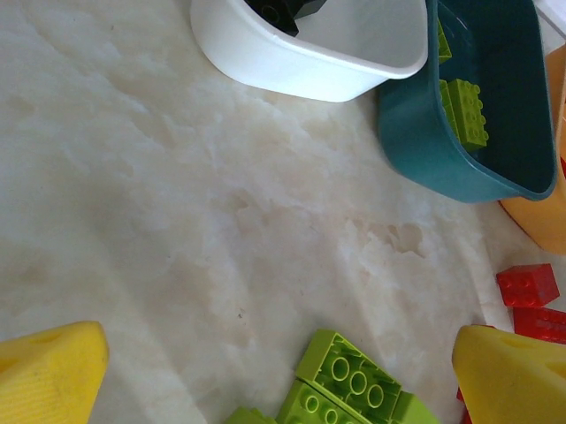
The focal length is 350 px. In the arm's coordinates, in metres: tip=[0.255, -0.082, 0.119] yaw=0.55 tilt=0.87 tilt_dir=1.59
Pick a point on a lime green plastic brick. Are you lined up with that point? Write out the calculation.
Lime green plastic brick: pixel (332, 366)
Where the gripper would land if lowered straight down: (174, 325)
Gap right in the picture ~ 0.087 m
Gap up in the picture ~ -0.023 m
Picture right, in the arm's axes = (cos(yaw), sin(yaw)) = (cos(0.55), sin(0.55)) = (0.853, 0.523)
Picture up, in the arm's axes = (-sin(yaw), cos(yaw)) = (-0.523, 0.853)
Move = gap right * picture right + gap up * picture up = 0.087 * (0.853, 0.523) + (-0.023) * (-0.523, 0.853) = (0.086, 0.026) m
Target = tip + move = (0.255, -0.082) + (0.086, 0.026) = (0.341, -0.056) m
Length of the move = sqrt(0.086**2 + 0.026**2) = 0.090 m
Lined up (within 0.02 m)? 0.090 >= 0.02, so no
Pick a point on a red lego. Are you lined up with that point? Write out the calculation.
Red lego: pixel (527, 286)
Where the gripper would land if lowered straight down: (174, 325)
Gap right in the picture ~ 0.304 m
Gap up in the picture ~ 0.029 m
Picture right, in the arm's axes = (cos(yaw), sin(yaw)) = (cos(0.55), sin(0.55)) = (0.853, 0.523)
Picture up, in the arm's axes = (-sin(yaw), cos(yaw)) = (-0.523, 0.853)
Move = gap right * picture right + gap up * picture up = 0.304 * (0.853, 0.523) + 0.029 * (-0.523, 0.853) = (0.244, 0.184) m
Target = tip + move = (0.255, -0.082) + (0.244, 0.184) = (0.499, 0.102) m
Length of the move = sqrt(0.244**2 + 0.184**2) = 0.306 m
Lined up (within 0.02 m)? 0.306 >= 0.02, so no
